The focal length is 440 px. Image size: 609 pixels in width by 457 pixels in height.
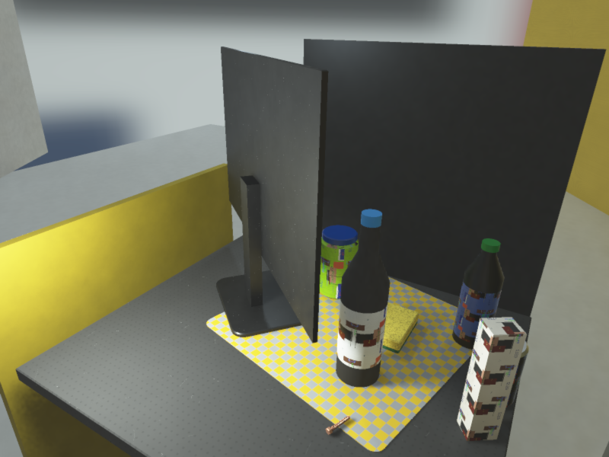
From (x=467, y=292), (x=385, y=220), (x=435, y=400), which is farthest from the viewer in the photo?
(x=385, y=220)

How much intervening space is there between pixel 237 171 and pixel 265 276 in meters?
0.255

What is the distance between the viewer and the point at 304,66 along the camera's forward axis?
530 mm

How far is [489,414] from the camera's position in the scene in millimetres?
620

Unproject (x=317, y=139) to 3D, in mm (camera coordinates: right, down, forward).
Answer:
(15, -106, 522)

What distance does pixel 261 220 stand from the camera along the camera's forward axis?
2.771 ft

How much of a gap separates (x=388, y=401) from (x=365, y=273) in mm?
222

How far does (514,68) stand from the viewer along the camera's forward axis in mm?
1072

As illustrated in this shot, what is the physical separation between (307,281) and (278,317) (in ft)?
0.948

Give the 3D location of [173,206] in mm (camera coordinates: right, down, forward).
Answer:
(-321, -53, 1071)

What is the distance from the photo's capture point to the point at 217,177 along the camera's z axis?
1.187 metres

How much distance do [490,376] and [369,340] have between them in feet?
0.596

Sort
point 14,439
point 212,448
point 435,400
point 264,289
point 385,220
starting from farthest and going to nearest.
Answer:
point 14,439 > point 385,220 > point 264,289 > point 435,400 > point 212,448

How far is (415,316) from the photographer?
0.871 m

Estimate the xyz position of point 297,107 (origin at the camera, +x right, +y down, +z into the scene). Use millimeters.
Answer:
(-10, -160, 572)

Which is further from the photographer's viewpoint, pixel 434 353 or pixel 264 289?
pixel 264 289

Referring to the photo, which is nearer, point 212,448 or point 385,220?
point 212,448

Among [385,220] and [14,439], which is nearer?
[385,220]

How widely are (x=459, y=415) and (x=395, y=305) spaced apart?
0.274 meters

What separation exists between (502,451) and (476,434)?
39 millimetres

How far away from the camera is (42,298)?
82.8cm

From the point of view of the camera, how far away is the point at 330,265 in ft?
3.055

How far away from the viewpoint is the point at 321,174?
0.534 meters
